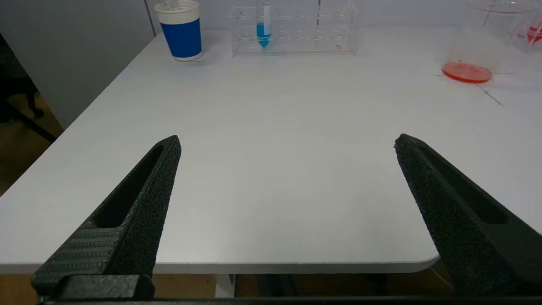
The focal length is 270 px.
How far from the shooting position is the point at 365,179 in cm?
28.5

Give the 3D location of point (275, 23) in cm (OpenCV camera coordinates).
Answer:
(1.4, -24.9, 53.6)

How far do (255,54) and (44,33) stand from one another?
24.37 inches

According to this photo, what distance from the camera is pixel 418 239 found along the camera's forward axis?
0.759 ft

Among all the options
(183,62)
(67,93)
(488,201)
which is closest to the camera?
(488,201)

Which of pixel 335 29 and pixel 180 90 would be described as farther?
pixel 335 29

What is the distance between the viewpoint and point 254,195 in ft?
0.900

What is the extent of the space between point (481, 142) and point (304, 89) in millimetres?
241

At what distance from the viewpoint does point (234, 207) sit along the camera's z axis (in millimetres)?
264

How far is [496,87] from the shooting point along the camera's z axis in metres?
0.416

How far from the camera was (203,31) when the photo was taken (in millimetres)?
661

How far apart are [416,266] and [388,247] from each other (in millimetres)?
24

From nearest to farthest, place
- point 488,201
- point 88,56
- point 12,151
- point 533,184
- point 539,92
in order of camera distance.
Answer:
point 488,201 < point 533,184 < point 539,92 < point 88,56 < point 12,151

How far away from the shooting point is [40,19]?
70.1 cm

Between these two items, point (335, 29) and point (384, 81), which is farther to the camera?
point (335, 29)

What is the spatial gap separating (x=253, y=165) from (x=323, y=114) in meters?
0.134

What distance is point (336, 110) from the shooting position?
0.382 metres

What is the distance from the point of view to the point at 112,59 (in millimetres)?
778

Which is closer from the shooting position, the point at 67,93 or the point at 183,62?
the point at 183,62

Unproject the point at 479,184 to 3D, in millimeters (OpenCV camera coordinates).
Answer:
(213, 34, 274)

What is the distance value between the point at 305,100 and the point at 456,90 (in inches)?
9.19

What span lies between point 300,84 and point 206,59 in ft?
0.674

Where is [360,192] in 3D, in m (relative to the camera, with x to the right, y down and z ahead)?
(0.091, 0.042, 0.271)
